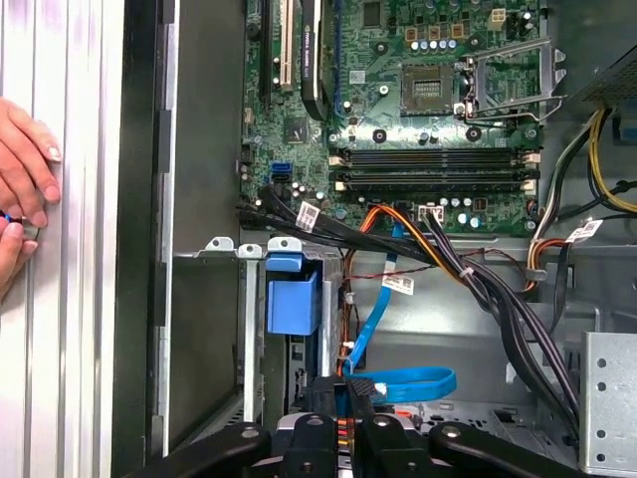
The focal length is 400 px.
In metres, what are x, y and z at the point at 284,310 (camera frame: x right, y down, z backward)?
(-0.016, 0.033, -0.197)

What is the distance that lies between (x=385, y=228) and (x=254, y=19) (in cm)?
22.3

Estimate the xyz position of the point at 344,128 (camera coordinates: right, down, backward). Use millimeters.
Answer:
(24, -99, -337)

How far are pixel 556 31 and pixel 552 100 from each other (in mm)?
60

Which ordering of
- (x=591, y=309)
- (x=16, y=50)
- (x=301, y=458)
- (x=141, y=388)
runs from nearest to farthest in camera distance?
(x=301, y=458), (x=141, y=388), (x=591, y=309), (x=16, y=50)

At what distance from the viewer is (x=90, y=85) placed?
0.402 m

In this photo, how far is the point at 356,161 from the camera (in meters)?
0.325

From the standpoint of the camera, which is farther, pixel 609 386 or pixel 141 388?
pixel 141 388

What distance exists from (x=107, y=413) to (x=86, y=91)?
32.8 centimetres

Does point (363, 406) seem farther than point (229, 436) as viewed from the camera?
Yes

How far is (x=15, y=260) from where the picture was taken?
0.379 metres

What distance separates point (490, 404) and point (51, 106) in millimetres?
515

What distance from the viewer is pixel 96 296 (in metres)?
0.394

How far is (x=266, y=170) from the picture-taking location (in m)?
0.347

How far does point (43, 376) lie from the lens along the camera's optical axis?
403 millimetres

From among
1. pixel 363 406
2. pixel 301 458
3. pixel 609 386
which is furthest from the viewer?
pixel 609 386

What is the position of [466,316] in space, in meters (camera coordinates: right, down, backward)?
(0.127, 0.061, -0.335)

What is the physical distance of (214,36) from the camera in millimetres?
283

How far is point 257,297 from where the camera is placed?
0.672 feet

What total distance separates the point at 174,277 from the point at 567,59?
311mm

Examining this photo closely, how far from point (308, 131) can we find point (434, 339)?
0.687 ft

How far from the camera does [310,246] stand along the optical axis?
0.916 ft

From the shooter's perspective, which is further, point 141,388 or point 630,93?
point 630,93
